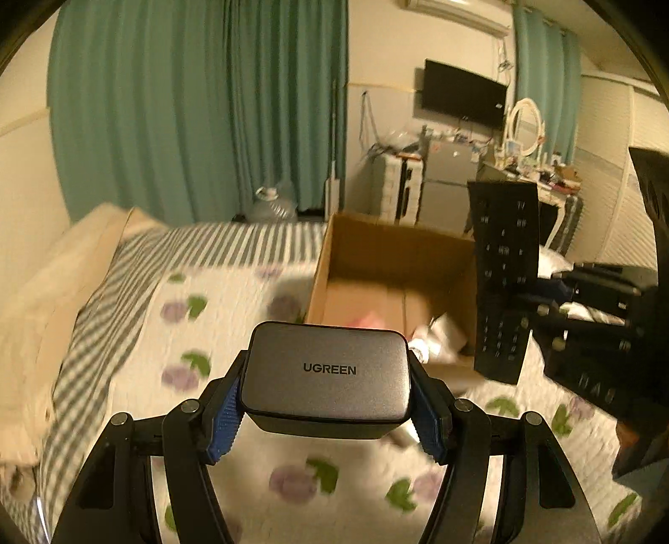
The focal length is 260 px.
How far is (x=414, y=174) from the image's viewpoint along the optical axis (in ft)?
5.165

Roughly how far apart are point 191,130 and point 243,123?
0.655m

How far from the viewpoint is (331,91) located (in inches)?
66.82

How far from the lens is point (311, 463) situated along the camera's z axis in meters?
0.211

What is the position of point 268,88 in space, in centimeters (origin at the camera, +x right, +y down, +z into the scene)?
(-50.7, -147.1, 165.0)

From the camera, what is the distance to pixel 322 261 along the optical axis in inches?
11.25

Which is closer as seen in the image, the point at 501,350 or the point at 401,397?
the point at 401,397

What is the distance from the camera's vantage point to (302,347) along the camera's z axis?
3.85 inches

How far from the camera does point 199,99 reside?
1.219m

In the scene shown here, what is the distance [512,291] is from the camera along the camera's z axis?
0.128m

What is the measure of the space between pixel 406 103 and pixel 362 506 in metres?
2.185

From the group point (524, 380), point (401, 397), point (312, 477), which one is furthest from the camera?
point (524, 380)

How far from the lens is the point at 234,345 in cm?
30.5

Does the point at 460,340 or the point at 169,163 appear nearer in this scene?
the point at 460,340

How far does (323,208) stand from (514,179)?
159.9cm

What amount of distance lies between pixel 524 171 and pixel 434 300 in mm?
1903

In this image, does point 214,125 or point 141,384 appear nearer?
point 141,384

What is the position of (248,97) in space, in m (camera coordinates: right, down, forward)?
(-0.666, -1.419, 1.660)

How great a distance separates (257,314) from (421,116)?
2.009 meters

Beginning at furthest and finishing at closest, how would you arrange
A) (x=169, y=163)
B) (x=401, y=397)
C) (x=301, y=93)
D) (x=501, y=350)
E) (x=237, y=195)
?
(x=237, y=195)
(x=301, y=93)
(x=169, y=163)
(x=501, y=350)
(x=401, y=397)

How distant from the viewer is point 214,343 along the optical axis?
301 mm

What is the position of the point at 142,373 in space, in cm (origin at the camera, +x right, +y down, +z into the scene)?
(-23.3, 12.0, 23.3)

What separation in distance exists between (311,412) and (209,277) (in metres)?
0.359
